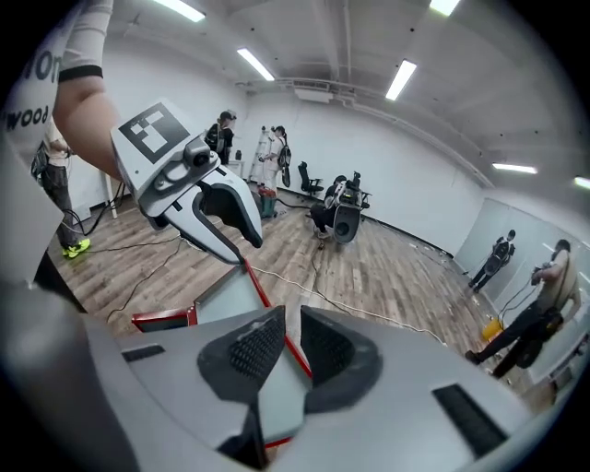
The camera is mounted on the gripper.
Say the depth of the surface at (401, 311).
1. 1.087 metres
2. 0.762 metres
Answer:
1.
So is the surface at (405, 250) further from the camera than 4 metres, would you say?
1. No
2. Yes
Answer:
1.
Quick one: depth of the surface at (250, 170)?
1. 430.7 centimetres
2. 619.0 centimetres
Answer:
1.
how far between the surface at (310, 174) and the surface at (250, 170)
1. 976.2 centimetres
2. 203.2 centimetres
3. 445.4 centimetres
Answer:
2.
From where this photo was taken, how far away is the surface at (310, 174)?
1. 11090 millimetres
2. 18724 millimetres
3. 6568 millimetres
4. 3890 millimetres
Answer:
4.
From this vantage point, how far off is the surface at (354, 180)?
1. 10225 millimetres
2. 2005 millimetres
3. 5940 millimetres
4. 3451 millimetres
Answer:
4.
